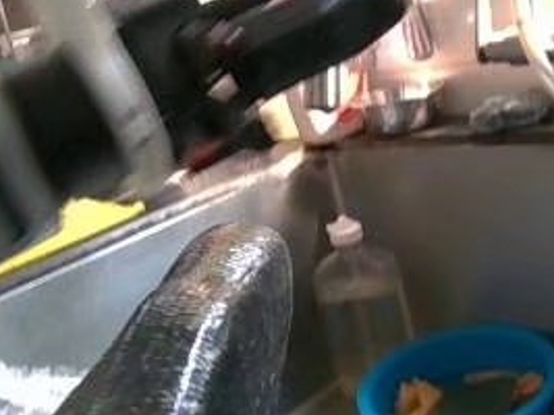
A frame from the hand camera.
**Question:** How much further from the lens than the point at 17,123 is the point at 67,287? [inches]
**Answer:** around 14.8 in

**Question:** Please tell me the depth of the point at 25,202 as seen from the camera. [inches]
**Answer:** around 10.2 in

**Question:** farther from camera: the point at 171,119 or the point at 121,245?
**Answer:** the point at 121,245

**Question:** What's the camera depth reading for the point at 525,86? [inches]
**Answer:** around 25.9 in

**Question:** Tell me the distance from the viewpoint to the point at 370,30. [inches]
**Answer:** around 10.9 in

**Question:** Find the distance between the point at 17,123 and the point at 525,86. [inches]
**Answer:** around 19.5 in

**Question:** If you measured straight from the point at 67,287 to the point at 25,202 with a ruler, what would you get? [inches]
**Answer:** around 15.2 in

